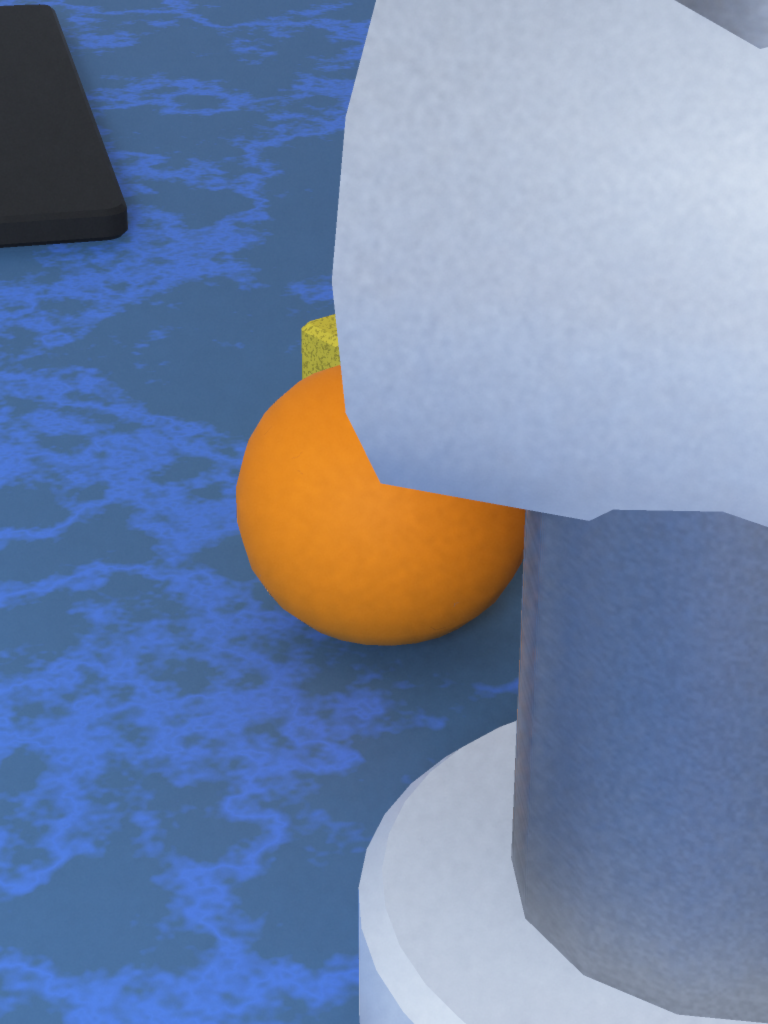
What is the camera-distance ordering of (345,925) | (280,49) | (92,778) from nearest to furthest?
(345,925) < (92,778) < (280,49)

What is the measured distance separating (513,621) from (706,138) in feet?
0.836

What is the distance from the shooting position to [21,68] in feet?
2.995

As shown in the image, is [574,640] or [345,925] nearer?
[574,640]

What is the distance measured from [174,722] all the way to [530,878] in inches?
5.56

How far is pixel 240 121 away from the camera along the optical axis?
0.880 metres

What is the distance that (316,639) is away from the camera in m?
0.482

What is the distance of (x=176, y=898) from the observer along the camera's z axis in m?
0.393

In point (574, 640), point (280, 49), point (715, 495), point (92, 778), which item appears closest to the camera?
point (715, 495)

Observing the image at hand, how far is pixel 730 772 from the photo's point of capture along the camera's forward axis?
290mm

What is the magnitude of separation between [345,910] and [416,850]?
4.7cm

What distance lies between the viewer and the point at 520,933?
1.080ft

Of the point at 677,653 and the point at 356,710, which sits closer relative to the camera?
the point at 677,653

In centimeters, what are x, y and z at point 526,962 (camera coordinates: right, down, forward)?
(2.3, 7.3, 32.3)

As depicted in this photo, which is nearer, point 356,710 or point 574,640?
point 574,640

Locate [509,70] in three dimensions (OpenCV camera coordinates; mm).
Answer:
(16, -56, 256)

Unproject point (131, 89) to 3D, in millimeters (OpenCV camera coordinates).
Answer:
(-117, -196, 927)

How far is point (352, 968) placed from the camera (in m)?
0.374

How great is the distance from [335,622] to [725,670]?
0.185 metres

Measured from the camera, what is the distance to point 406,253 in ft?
0.860

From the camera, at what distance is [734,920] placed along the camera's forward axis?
0.991 ft

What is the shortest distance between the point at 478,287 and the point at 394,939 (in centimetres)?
12.1

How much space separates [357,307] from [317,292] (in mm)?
427
